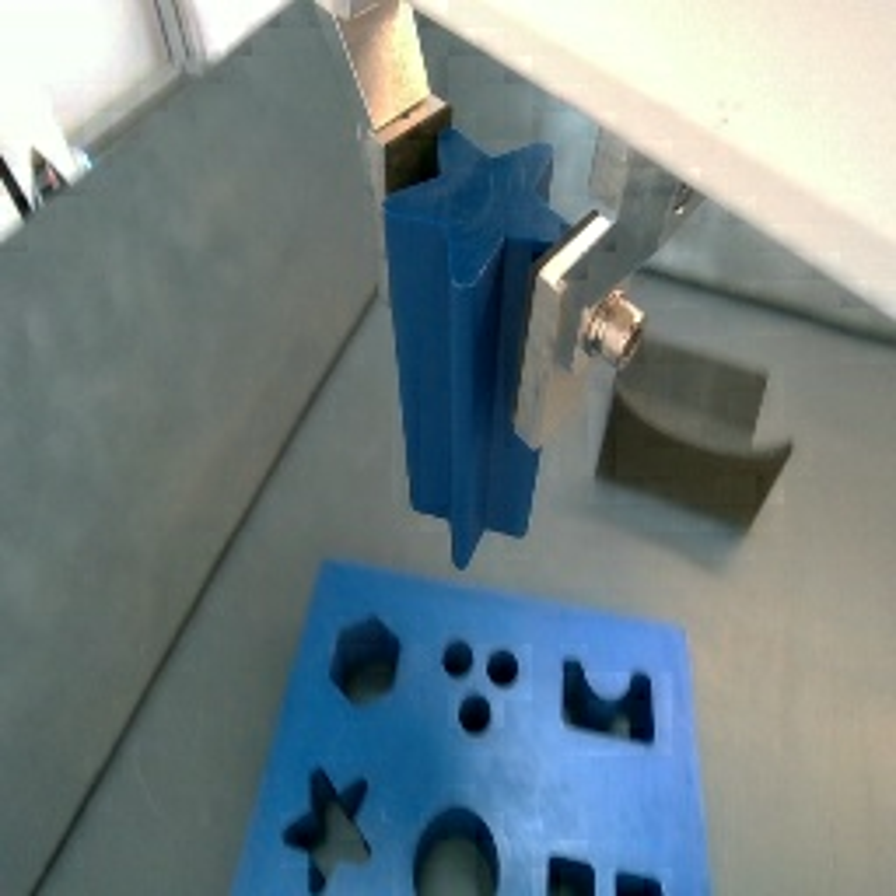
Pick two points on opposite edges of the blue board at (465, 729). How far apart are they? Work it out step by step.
Physical size ≈ 22.7 cm
Edges: (281, 729), (691, 729)
Apparent size = 691 - 281 = 410 px
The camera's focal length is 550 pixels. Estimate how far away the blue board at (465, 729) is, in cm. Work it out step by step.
Distance from the camera = focal length × physical size / apparent size = 550 × 22.7 / 410 = 30.5 cm
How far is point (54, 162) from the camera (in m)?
0.48
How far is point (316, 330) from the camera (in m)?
0.51
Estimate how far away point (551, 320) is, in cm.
10.6
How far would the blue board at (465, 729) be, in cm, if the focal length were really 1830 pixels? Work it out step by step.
Distance from the camera = focal length × physical size / apparent size = 1830 × 22.7 / 410 = 101.3 cm
